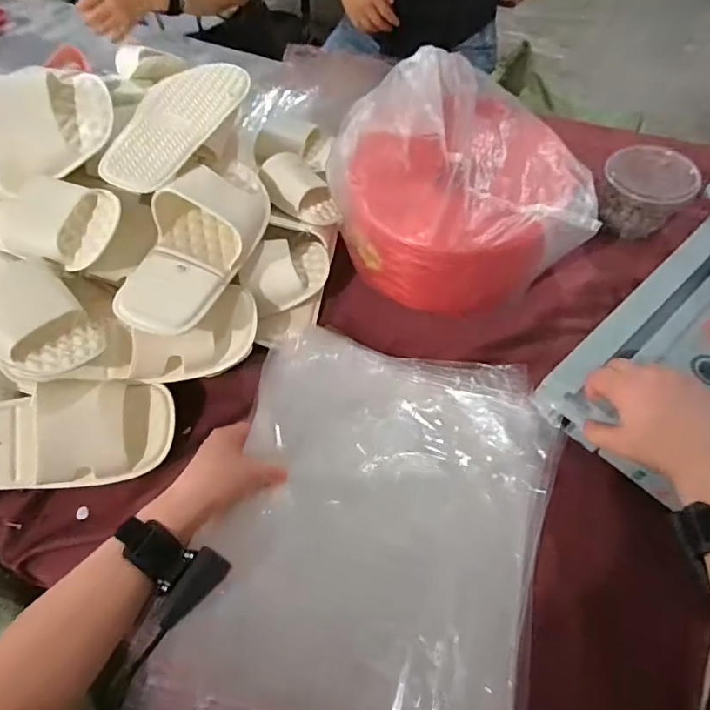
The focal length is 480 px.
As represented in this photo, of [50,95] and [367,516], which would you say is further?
[50,95]

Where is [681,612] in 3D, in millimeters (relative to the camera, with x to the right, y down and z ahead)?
(293, 234, 452)

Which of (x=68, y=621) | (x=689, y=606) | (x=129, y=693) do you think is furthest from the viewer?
(x=689, y=606)

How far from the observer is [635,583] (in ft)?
1.57

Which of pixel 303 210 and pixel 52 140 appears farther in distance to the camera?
pixel 303 210

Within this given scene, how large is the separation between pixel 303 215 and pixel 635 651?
610 millimetres

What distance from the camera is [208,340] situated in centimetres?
54.0

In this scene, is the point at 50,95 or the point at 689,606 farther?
the point at 50,95

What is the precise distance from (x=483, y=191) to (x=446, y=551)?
41.3cm

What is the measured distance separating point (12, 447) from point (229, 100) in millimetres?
489

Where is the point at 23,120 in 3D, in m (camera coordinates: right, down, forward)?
(-0.377, -0.265, 0.535)

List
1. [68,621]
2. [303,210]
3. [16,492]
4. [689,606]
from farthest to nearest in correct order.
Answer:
[303,210]
[16,492]
[689,606]
[68,621]

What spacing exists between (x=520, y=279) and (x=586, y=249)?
0.571 ft

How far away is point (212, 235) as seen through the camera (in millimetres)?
579

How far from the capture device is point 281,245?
2.112 feet

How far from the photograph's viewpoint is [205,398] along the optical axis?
579 mm

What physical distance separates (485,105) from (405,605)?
0.63 metres

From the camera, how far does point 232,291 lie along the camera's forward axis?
58.7 cm

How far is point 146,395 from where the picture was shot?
1.772ft

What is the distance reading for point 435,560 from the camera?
0.46 metres

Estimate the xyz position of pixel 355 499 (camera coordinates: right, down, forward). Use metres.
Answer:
(-0.001, 0.149, 0.494)

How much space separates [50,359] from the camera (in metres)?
0.48

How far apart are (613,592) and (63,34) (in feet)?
4.97
